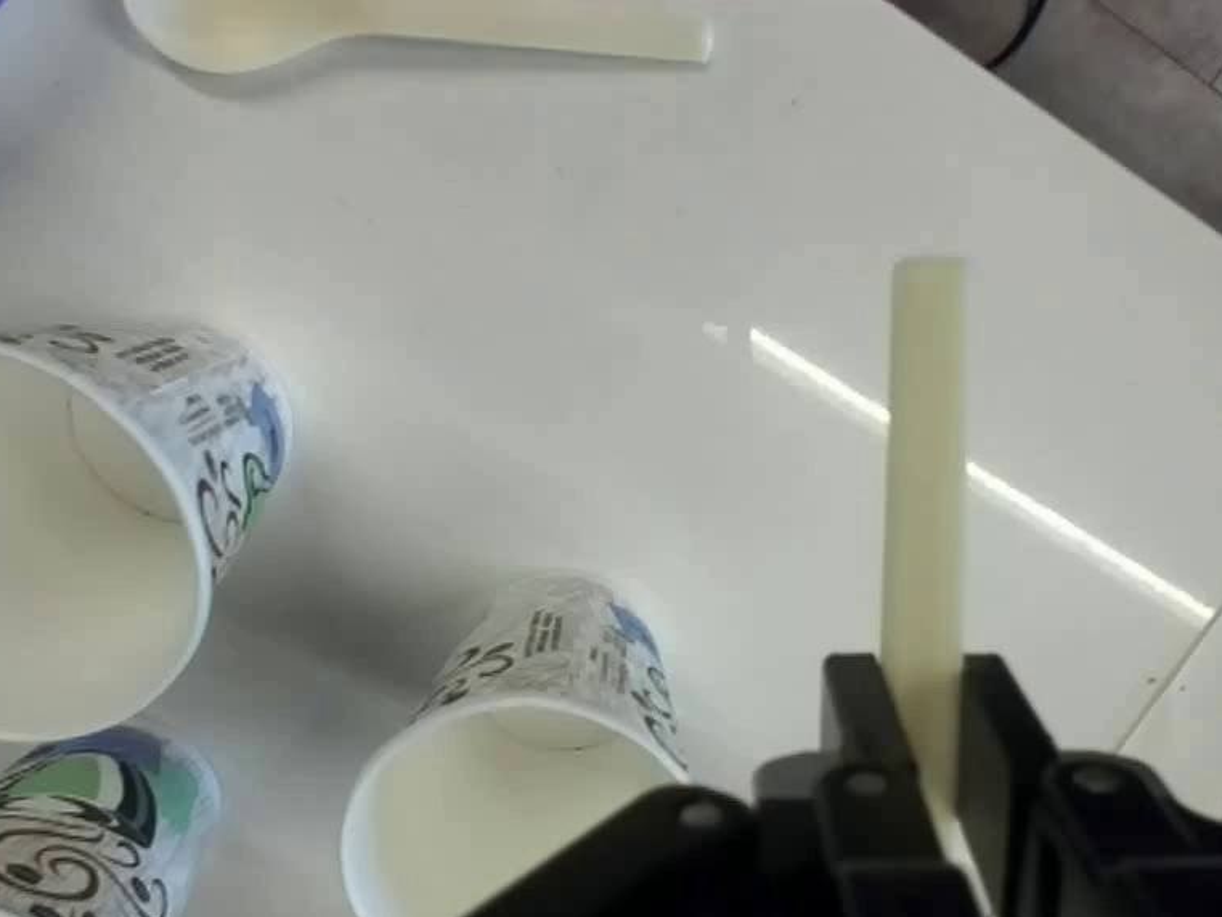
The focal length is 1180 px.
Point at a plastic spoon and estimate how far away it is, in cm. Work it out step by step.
Location: (925, 450)
Edges: (884, 543), (963, 545)
Size in the image = √((963 − 884)² + (545 − 543)²) = 79 px
Real size ≈ 1.1 cm
Distance from the camera = focal length × real size / size in the image = 1180 × 1.1 / 79 = 16.4 cm
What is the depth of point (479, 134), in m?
0.324
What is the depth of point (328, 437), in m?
0.353
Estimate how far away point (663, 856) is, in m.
0.113
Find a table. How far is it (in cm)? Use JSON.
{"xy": [575, 307], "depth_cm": 34.2}
